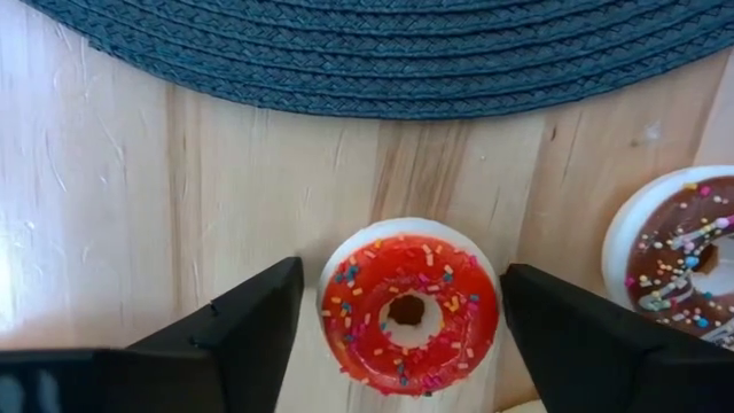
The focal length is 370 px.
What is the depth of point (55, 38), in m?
0.092
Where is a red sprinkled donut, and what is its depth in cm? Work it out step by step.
Pixel: (408, 302)
Edge pixels: (323, 324), (495, 289)
Span in the image = √((495 - 323)² + (324 - 289)²) = 176 px
Actual span ≈ 4.4 cm
Depth = focal length × actual span / span in the image = 370 × 4.4 / 176 = 9.3 cm
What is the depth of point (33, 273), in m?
0.108
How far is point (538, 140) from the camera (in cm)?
9.9
